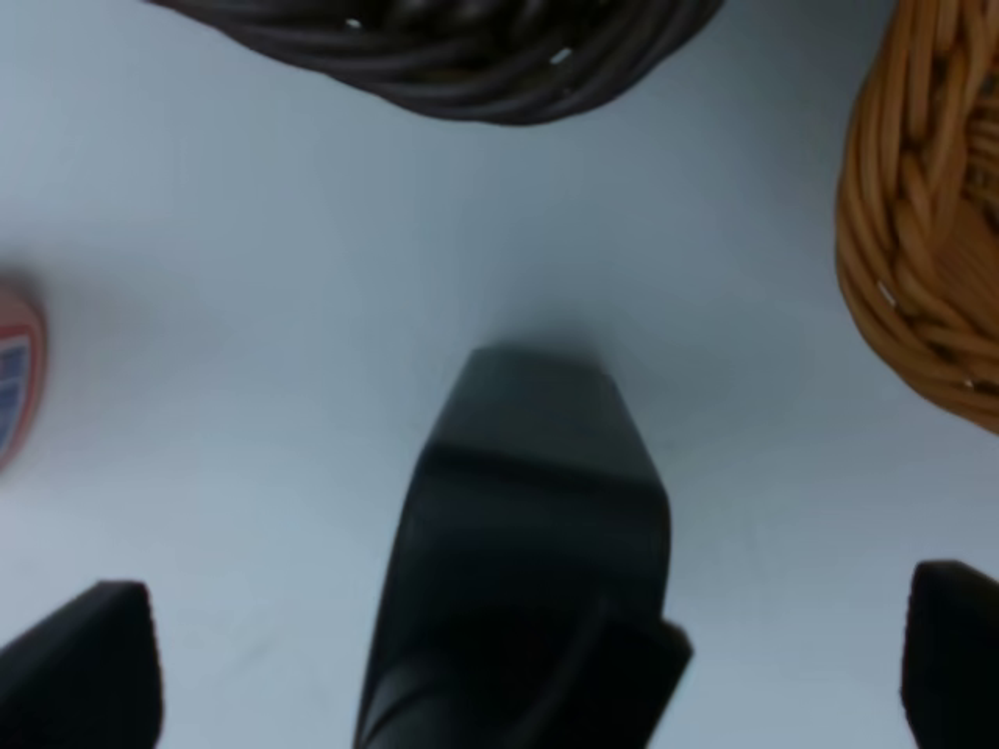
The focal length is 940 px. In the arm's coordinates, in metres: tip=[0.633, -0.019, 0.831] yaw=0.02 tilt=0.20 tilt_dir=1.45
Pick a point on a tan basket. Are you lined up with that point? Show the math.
Tan basket: at (917, 211)
Going straight down, the gripper lands at: (528, 595)
Offset right in the picture ≈ 0.066 m
Offset up in the picture ≈ 0.050 m
Picture right, in the arm's axes = (cos(yaw), sin(yaw)) = (cos(0.02), sin(0.02)) = (1.000, 0.020)
Picture up, in the arm's axes = (-sin(yaw), cos(yaw)) = (-0.020, 1.000)
Move = offset right · picture right + offset up · picture up = 0.066 · (1.000, 0.020) + 0.050 · (-0.020, 1.000) = (0.065, 0.051) m
Target = tip + move = (0.633, -0.019) + (0.065, 0.051) = (0.698, 0.032) m
Length of the move = √(0.065² + 0.051²) = 0.083 m
Lined up (within 0.02 m)? 0.083 ≥ 0.02, so no
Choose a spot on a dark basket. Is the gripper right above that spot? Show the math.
Dark basket: at (490, 61)
Going straight down, the gripper lands at: (528, 595)
Offset right in the picture ≈ -0.004 m
Offset up in the picture ≈ 0.073 m
Picture right, in the arm's axes = (cos(yaw), sin(yaw)) = (cos(0.02), sin(0.02)) = (1.000, 0.020)
Picture up, in the arm's axes = (-sin(yaw), cos(yaw)) = (-0.020, 1.000)
Move = offset right · picture right + offset up · picture up = -0.004 · (1.000, 0.020) + 0.073 · (-0.020, 1.000) = (-0.005, 0.073) m
Target = tip + move = (0.633, -0.019) + (-0.005, 0.073) = (0.628, 0.054) m
Length of the move = √((-0.005)² + 0.073²) = 0.073 m
Lined up (within 0.02 m)? 0.073 ≥ 0.02, so no
